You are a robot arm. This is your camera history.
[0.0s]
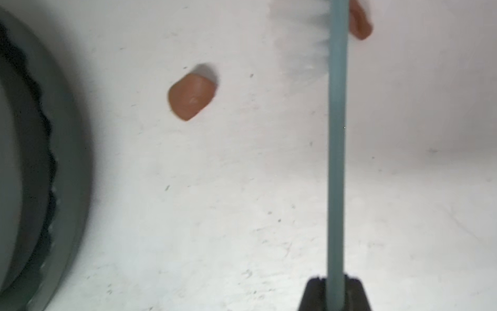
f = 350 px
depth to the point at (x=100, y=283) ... 234 millimeters
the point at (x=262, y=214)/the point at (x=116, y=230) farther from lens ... The point at (x=116, y=230)
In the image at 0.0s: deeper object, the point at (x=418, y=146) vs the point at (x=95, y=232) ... The point at (x=95, y=232)
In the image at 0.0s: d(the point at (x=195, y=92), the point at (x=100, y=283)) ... 116 millimeters
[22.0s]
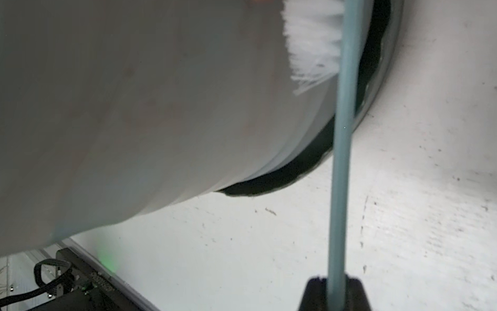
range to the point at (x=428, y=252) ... 159 millimeters
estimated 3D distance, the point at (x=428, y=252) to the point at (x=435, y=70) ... 79 millimeters
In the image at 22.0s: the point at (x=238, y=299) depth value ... 262 millimeters
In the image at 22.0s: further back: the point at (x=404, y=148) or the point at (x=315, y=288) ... The point at (x=404, y=148)
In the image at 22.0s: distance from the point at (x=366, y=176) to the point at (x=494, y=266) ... 66 millimeters
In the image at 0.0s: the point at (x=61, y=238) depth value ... 218 millimeters
